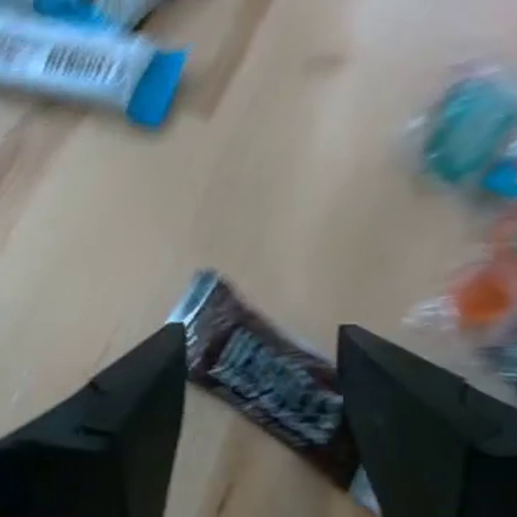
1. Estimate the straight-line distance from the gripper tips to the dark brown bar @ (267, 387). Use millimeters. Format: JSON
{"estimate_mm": 23}
